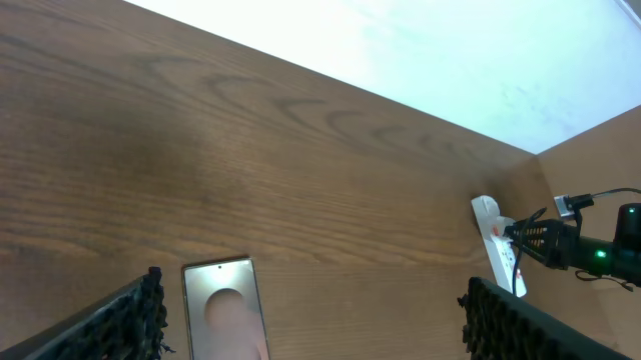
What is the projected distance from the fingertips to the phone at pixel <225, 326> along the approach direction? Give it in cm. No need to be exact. 17 cm.
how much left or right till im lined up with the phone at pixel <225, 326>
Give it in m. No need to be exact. Left: 0.10 m.
